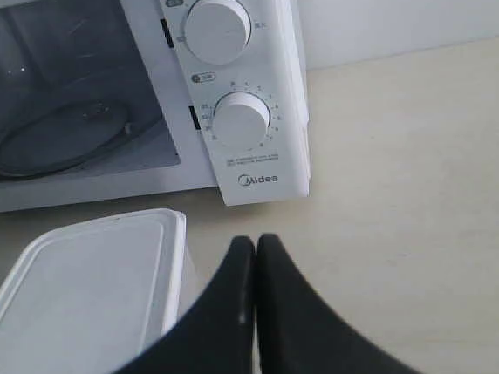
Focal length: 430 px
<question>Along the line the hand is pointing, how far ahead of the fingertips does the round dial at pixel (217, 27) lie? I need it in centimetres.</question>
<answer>Around 20.5 cm forward.</answer>
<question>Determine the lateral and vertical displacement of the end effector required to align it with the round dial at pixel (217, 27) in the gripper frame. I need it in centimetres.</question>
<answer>The move is 2.3 cm to the left and 4.8 cm up.</answer>
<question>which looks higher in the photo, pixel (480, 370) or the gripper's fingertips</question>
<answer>In the photo, the gripper's fingertips appear higher than pixel (480, 370).</answer>
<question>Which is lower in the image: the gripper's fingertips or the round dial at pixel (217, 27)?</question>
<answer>The gripper's fingertips are lower in the image.</answer>
